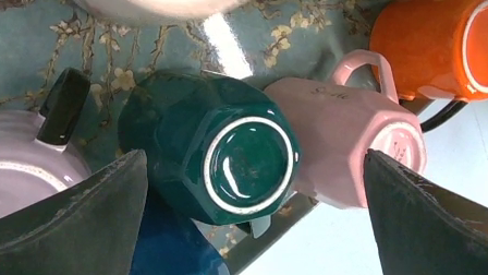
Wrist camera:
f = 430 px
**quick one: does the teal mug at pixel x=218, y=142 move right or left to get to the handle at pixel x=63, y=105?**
left

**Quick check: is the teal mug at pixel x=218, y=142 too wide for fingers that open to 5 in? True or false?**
false

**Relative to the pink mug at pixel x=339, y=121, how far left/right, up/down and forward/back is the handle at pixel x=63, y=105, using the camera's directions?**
left 5.6 in, up 0.4 in, back 1.6 in

